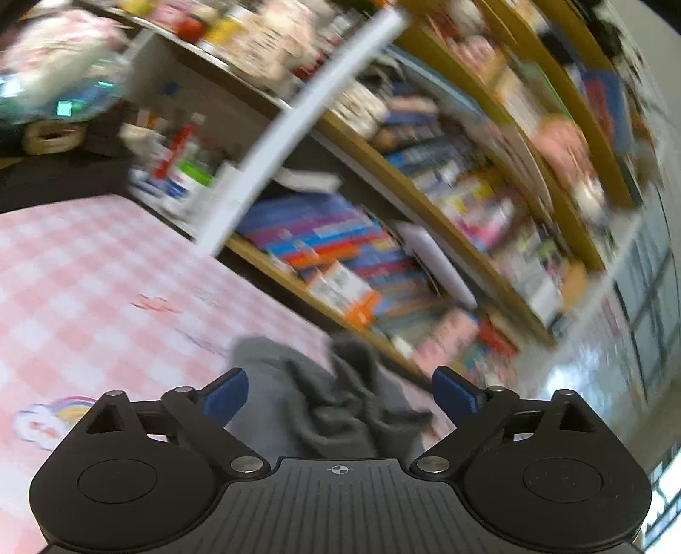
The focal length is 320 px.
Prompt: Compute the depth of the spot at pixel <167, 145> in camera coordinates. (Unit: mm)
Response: Approximately 575 mm.

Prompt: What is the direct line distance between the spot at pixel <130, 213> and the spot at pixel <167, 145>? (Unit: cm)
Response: Approximately 27.3 cm.

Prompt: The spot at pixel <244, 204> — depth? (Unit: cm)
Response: 49.8 cm.

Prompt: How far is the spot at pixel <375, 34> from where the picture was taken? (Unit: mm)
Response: Approximately 430 mm.

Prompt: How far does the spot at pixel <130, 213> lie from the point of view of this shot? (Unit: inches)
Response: Roughly 15.9 in from the viewpoint.

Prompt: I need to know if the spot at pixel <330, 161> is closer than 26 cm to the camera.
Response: no

